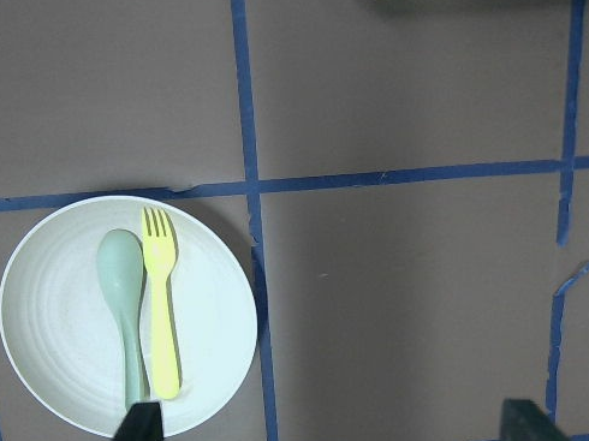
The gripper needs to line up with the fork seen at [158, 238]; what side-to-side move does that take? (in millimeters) left: 118
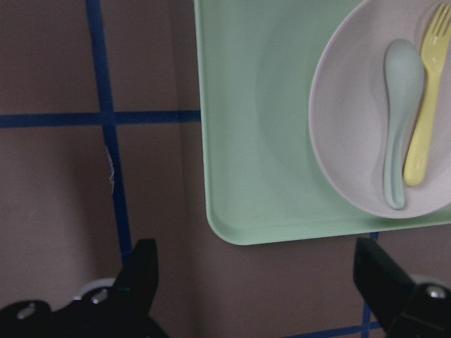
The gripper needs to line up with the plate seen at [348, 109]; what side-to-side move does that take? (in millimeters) right: 86
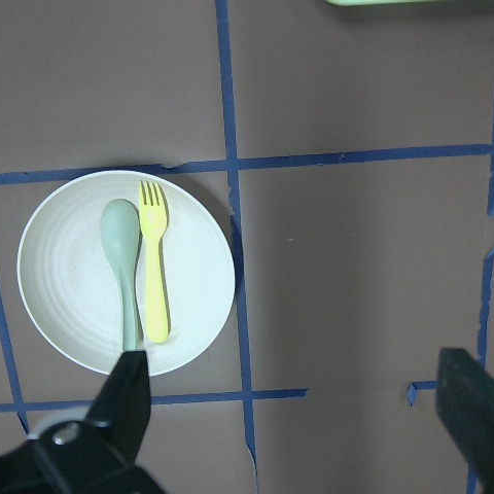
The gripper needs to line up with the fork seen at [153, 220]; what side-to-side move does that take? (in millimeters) left: 113
